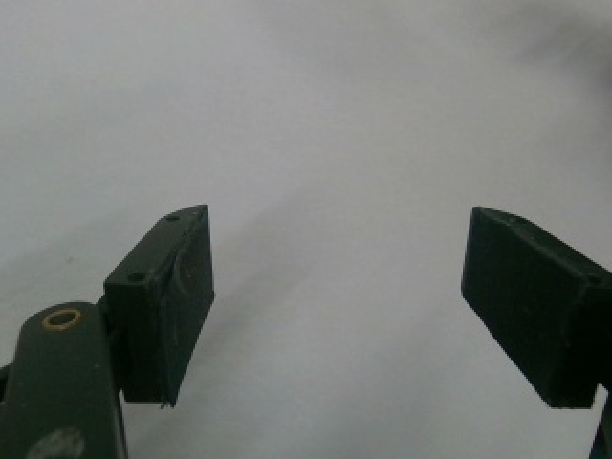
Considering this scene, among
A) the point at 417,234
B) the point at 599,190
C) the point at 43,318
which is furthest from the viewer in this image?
the point at 599,190

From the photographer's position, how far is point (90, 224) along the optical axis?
13.8cm

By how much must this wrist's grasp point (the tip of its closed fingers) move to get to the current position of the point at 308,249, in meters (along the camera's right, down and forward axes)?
(-0.006, 0.002, 0.053)

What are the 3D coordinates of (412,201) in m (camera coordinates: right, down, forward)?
(0.051, -0.013, 0.200)

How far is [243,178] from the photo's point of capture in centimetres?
17.1

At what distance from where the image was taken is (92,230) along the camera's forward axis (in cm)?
13.7

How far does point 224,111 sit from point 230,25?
6.0cm

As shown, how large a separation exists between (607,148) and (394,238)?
21.1 centimetres

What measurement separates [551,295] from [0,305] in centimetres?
14.1

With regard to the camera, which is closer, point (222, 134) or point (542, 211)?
point (222, 134)

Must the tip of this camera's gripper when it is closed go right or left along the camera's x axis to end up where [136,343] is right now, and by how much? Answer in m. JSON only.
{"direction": "left", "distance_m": 0.036}

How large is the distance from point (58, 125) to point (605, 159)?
1.066 feet

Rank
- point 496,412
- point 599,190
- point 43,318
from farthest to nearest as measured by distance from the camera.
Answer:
point 599,190, point 496,412, point 43,318

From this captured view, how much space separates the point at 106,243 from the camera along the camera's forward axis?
13.7cm

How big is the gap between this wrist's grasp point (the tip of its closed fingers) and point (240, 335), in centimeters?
5.0

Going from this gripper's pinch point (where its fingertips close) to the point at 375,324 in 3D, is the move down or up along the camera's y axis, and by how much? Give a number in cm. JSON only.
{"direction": "down", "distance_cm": 3.0}

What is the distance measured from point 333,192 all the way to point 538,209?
0.127 metres

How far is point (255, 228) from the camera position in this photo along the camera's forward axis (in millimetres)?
162

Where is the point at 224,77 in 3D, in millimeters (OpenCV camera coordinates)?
(-38, -71, 193)

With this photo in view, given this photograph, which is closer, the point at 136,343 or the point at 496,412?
the point at 136,343

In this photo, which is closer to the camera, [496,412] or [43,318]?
[43,318]

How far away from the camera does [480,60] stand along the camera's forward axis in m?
0.289

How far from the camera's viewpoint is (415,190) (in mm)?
205

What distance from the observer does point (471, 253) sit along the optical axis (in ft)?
0.363

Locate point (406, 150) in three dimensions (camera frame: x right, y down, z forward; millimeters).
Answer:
(52, -41, 215)

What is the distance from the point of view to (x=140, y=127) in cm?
16.3

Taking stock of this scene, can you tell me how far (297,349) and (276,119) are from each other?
0.105 metres
